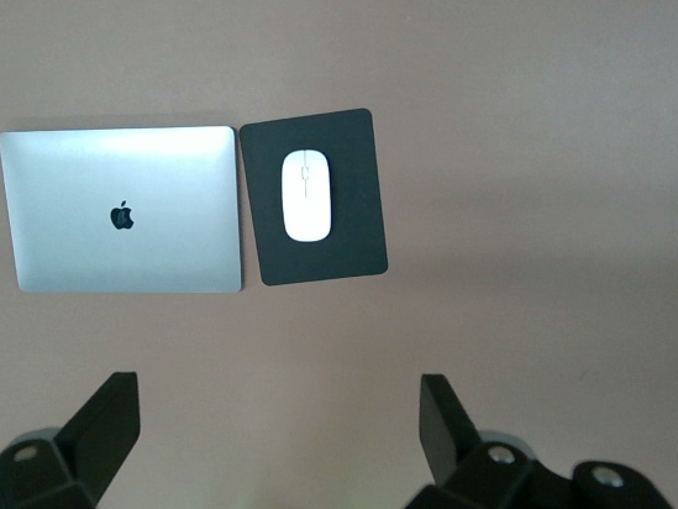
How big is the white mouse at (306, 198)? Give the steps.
Physical size ~ 11.2 cm
Edges: (306, 150), (306, 241)
Size in the image = 241 - 150 = 91 px
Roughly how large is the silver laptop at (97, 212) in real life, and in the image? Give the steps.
Physical size ~ 30.4 cm
Edges: (9, 214), (238, 209)
Size in the image = sqrt((238 - 9)**2 + (214 - 209)**2) = 229 px
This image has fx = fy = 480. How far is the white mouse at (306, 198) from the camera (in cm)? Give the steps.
Depth = focal length * physical size / size in the image = 480 * 11.2 / 91 = 59.1 cm
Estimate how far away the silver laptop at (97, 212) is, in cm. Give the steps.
Depth = focal length * physical size / size in the image = 480 * 30.4 / 229 = 63.7 cm
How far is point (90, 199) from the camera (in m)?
0.611
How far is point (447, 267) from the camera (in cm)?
60.9
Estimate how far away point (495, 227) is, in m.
0.597
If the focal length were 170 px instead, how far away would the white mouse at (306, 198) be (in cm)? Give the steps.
Depth = focal length * physical size / size in the image = 170 * 11.2 / 91 = 20.9 cm
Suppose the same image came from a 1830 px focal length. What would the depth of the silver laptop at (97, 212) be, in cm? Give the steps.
Depth = focal length * physical size / size in the image = 1830 * 30.4 / 229 = 242.9 cm
